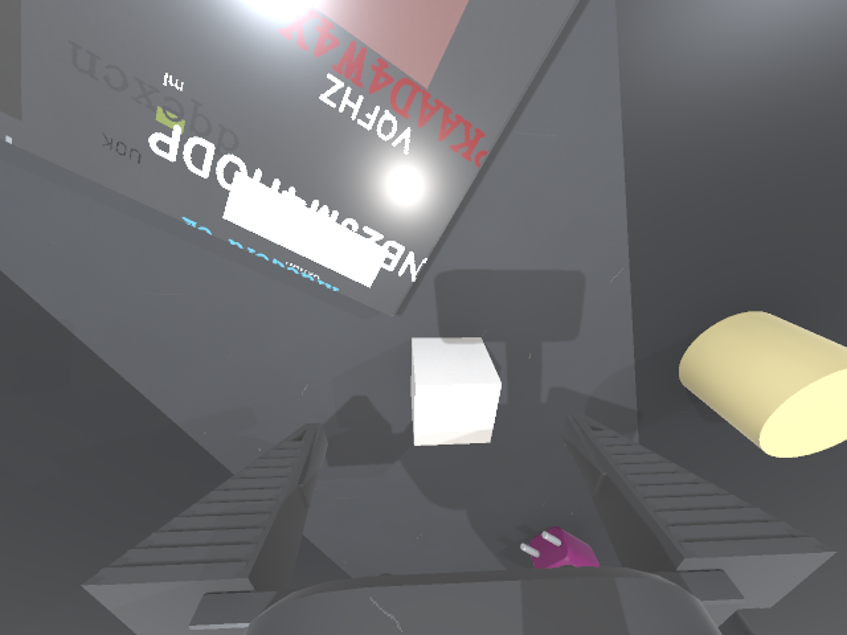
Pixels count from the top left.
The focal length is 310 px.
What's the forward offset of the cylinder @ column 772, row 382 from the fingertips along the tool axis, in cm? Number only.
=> 1.0
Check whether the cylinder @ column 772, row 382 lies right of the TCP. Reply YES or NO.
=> YES
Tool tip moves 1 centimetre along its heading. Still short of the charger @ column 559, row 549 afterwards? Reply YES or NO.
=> YES
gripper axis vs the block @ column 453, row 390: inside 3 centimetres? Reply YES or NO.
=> YES
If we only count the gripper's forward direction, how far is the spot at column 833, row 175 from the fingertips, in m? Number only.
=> 0.045
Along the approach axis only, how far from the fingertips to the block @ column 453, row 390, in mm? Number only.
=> 6
